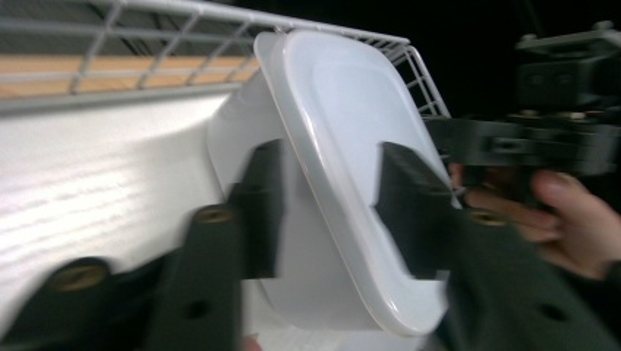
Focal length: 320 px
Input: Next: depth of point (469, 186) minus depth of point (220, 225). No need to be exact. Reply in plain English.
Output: 17 centimetres farther.
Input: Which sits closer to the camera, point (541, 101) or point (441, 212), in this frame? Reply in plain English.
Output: The nearer one is point (441, 212).
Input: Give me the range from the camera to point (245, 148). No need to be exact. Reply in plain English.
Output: Roughly 19 centimetres.
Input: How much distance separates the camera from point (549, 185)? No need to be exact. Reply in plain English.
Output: Close to 19 centimetres.
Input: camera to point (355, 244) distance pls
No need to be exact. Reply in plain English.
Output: The depth is 15 centimetres.
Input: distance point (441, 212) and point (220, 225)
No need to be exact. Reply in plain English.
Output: Around 6 centimetres.
